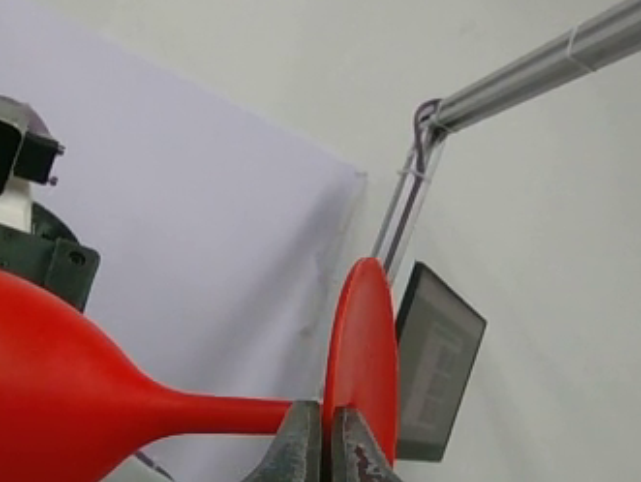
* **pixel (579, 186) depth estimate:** 1225 mm
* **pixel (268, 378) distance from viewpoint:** 962 mm
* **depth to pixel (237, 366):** 946 mm
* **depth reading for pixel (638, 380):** 1230 mm
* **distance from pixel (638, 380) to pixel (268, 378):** 656 mm
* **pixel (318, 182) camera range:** 1027 mm
